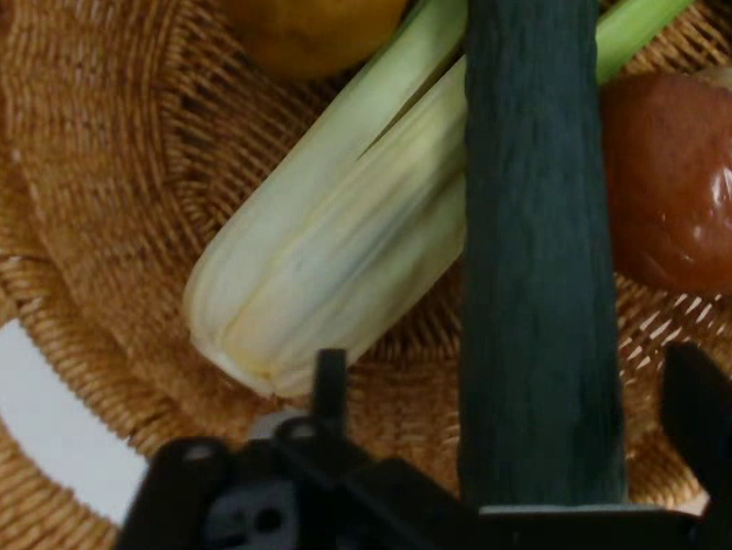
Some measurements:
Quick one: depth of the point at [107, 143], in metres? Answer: 0.264m
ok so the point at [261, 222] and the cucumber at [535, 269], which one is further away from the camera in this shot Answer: the point at [261, 222]
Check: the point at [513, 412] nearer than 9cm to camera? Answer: nope
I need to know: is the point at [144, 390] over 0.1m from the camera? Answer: yep
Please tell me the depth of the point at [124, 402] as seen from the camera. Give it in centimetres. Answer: 20.8cm
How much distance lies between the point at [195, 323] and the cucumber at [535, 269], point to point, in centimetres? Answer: 9.7cm
